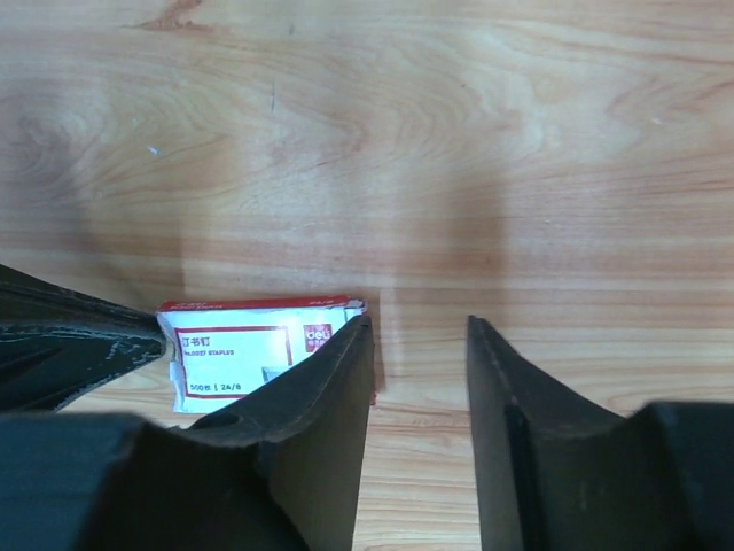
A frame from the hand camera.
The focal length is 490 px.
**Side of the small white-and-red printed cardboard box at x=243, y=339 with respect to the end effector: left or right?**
Going by the photo, left.

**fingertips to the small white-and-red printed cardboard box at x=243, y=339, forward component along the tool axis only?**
Estimated 0.3 inches.

